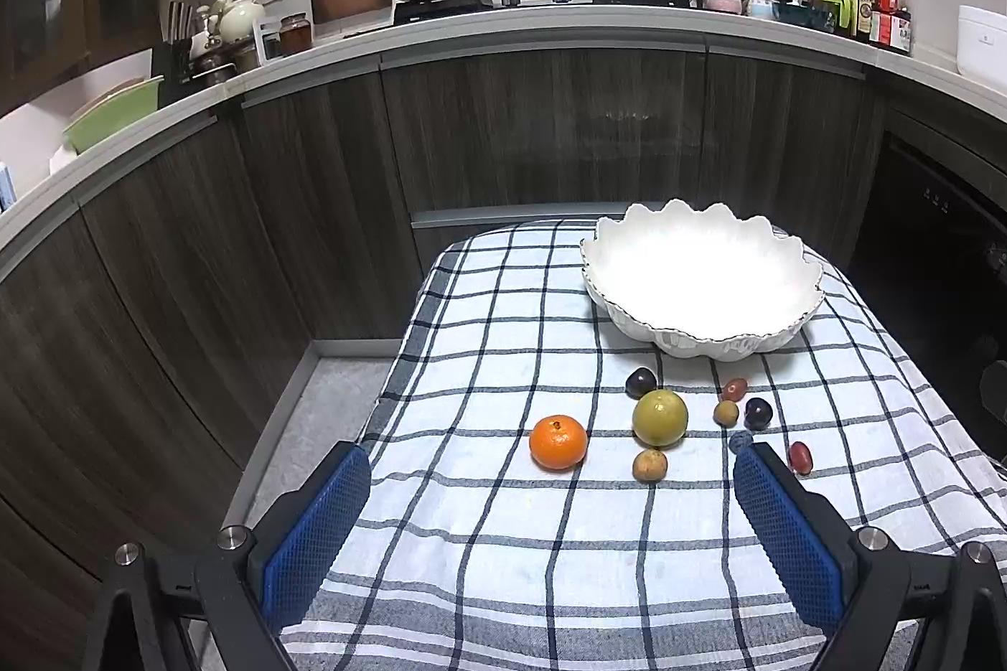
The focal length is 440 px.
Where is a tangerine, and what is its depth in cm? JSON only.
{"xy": [558, 442], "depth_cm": 33.9}
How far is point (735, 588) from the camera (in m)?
0.251
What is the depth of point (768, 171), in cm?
78.4
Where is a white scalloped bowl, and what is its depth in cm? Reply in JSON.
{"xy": [686, 280], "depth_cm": 54.6}
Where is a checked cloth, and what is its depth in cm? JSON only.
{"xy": [499, 608], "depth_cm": 25.6}
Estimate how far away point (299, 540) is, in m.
0.068
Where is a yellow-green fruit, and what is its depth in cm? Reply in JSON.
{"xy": [658, 416], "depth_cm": 34.6}
